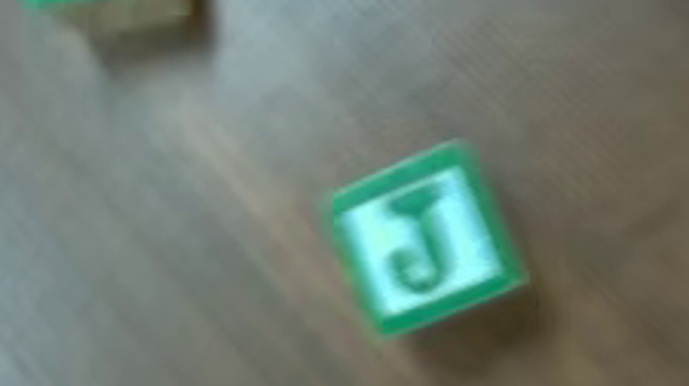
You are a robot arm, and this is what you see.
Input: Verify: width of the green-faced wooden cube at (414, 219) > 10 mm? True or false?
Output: true
